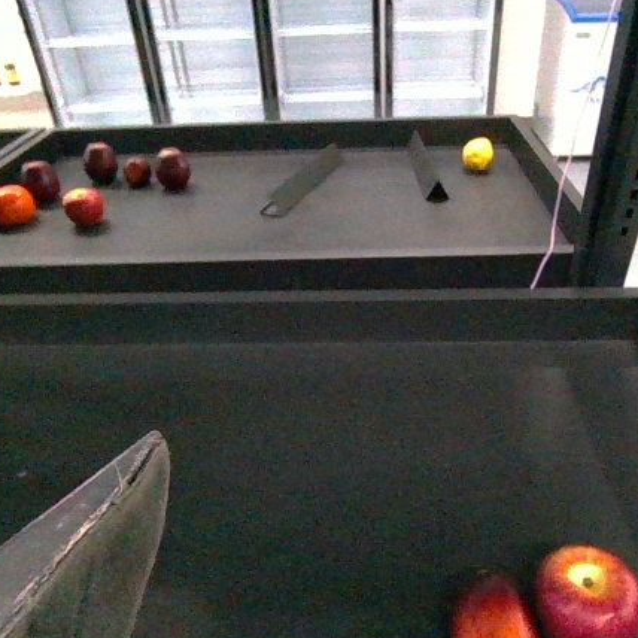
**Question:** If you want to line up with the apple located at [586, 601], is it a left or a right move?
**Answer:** right

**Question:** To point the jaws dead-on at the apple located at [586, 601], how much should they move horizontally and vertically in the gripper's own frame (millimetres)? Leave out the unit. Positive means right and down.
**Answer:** (155, 321)

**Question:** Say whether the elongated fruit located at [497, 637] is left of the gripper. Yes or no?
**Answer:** No.

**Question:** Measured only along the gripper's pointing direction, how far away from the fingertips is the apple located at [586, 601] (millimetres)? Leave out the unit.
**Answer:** 198

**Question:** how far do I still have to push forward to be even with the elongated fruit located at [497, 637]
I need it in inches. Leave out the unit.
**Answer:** 7.0

